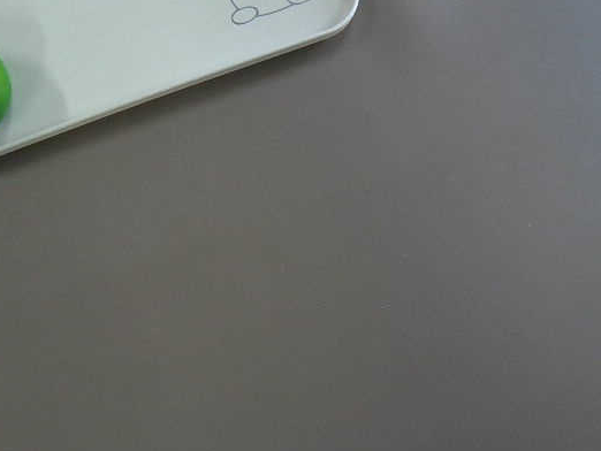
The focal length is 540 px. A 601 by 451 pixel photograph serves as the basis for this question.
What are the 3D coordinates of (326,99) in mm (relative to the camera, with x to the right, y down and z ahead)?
(17, -84, 358)

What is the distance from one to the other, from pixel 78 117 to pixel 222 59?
0.329ft

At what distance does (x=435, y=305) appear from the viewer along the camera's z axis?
32.7 centimetres

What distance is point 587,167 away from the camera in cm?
34.4

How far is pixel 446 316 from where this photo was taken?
32.5cm

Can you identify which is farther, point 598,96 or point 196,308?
point 598,96

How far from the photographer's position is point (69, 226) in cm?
34.2

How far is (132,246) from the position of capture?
1.111 ft

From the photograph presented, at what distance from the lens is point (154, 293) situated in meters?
0.332

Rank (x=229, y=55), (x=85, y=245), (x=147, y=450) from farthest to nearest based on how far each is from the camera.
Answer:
(x=229, y=55) → (x=85, y=245) → (x=147, y=450)

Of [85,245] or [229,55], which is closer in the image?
[85,245]

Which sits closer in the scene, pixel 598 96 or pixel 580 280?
pixel 580 280

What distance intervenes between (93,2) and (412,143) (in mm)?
236

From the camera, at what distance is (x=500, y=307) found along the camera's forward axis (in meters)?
0.325

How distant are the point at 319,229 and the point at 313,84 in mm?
99

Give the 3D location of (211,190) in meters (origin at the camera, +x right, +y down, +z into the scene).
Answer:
(-0.057, -0.022, 0.346)

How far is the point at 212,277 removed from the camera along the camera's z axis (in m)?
0.333

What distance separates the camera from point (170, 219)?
342 millimetres

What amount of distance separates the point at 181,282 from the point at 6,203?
4.90 inches

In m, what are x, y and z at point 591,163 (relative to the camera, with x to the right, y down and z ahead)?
(0.190, -0.040, 0.345)

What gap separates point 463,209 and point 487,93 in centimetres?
8.3

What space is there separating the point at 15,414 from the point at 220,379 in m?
0.122

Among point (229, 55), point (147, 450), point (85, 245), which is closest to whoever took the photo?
point (147, 450)
